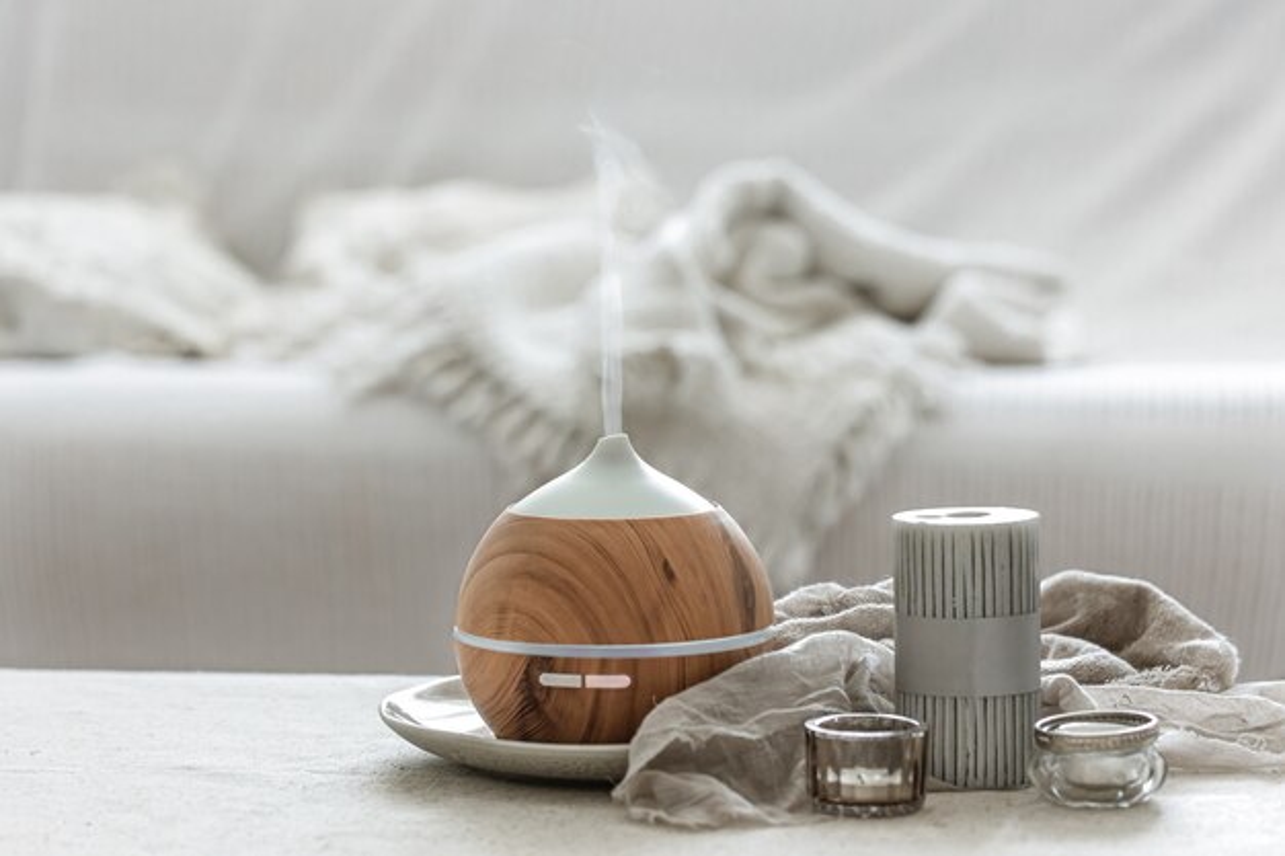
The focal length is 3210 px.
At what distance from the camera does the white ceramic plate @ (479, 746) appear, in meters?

1.584

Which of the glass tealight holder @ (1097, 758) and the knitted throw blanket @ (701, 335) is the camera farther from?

knitted throw blanket

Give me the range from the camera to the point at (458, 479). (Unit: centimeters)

285.2

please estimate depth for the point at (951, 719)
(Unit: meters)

1.547

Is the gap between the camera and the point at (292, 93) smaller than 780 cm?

Yep.

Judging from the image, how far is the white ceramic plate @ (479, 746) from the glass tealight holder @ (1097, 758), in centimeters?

30.3

